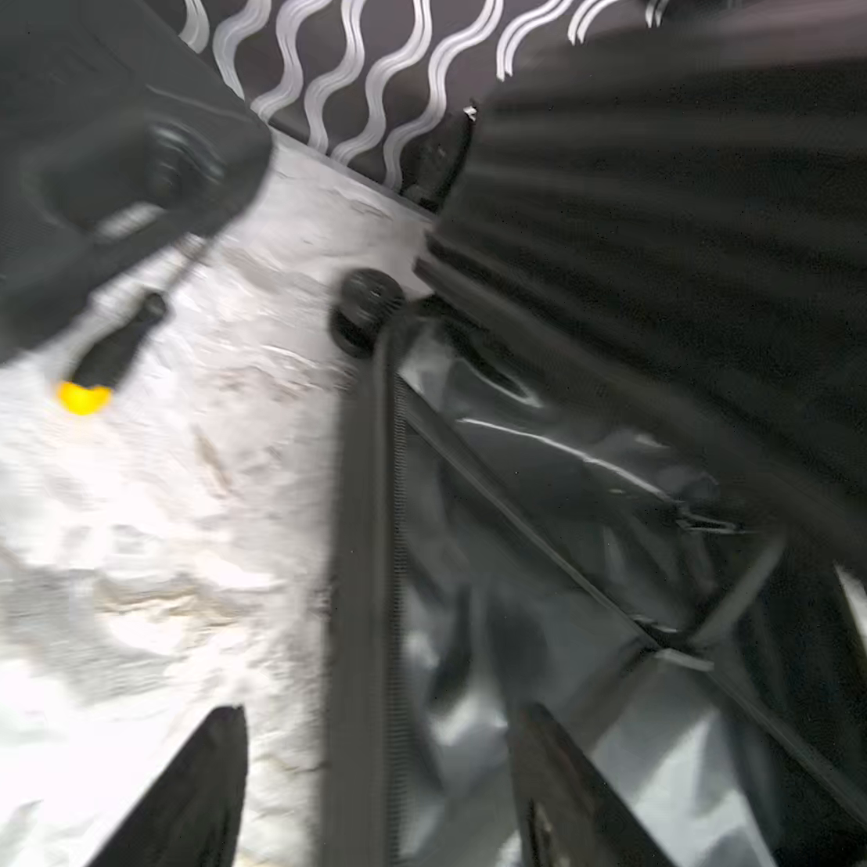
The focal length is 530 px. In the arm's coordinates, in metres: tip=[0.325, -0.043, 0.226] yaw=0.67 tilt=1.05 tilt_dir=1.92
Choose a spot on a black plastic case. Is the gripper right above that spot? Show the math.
Black plastic case: pixel (5, 144)
Where the gripper would land: (180, 751)
Gap right in the picture ~ -0.143 m
Gap up in the picture ~ 0.251 m
Picture right, in the arm's axes = (cos(yaw), sin(yaw)) = (cos(0.67), sin(0.67)) = (0.784, 0.621)
Picture up, in the arm's axes = (-sin(yaw), cos(yaw)) = (-0.621, 0.784)
Move = gap right * picture right + gap up * picture up = -0.143 * (0.784, 0.621) + 0.251 * (-0.621, 0.784) = (-0.268, 0.108) m
New position = tip + move = (0.325, -0.043) + (-0.268, 0.108) = (0.057, 0.065) m
Distance to move = sqrt((-0.268)**2 + 0.108**2) = 0.289 m
Lined up (within 0.02 m)? 0.289 >= 0.02, so no
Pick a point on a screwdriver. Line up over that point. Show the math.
Screwdriver: pixel (99, 372)
Where the gripper would land: (180, 751)
Gap right in the picture ~ -0.077 m
Gap up in the picture ~ 0.171 m
Picture right, in the arm's axes = (cos(yaw), sin(yaw)) = (cos(0.67), sin(0.67)) = (0.784, 0.621)
Picture up, in the arm's axes = (-sin(yaw), cos(yaw)) = (-0.621, 0.784)
Move = gap right * picture right + gap up * picture up = -0.077 * (0.784, 0.621) + 0.171 * (-0.621, 0.784) = (-0.167, 0.086) m
New position = tip + move = (0.325, -0.043) + (-0.167, 0.086) = (0.158, 0.043) m
Distance to move = sqrt((-0.167)**2 + 0.086**2) = 0.188 m
Lined up already (within 0.02 m)? 0.188 >= 0.02, so no
